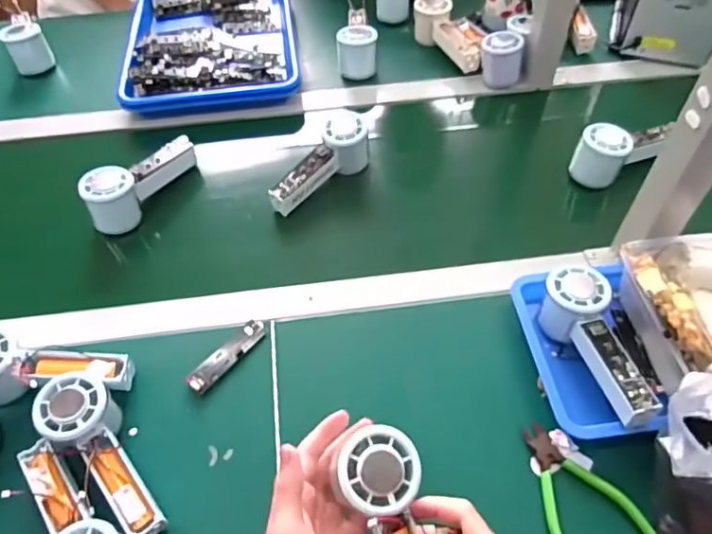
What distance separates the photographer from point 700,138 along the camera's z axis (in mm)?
460

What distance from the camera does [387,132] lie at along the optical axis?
4.507ft

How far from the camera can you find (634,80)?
857mm

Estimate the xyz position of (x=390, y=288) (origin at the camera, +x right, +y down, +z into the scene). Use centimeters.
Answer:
(3.8, 2.4, 61.6)

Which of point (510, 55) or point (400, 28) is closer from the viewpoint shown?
point (510, 55)

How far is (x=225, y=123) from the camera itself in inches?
32.71

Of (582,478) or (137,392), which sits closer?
(582,478)

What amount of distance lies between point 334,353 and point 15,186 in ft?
4.524

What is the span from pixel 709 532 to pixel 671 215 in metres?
0.276

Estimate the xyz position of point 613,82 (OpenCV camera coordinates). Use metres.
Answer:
(0.411, -0.295, 0.886)

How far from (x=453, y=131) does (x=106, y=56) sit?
31.68 inches

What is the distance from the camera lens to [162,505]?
0.468 meters

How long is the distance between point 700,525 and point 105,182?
65.7 centimetres

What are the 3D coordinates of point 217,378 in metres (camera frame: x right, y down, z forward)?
(-0.134, 0.107, 0.537)

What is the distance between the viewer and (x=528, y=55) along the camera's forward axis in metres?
0.773

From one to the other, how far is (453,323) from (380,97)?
0.419 meters

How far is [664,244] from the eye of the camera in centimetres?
54.6

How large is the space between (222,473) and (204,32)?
0.658m

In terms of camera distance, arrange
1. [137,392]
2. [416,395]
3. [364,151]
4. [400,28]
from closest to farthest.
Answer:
[137,392] < [416,395] < [364,151] < [400,28]

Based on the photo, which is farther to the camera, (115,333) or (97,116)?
(97,116)

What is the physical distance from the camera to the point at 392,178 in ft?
4.557

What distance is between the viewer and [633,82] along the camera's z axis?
87.1 cm

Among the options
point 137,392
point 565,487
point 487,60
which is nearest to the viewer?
point 565,487
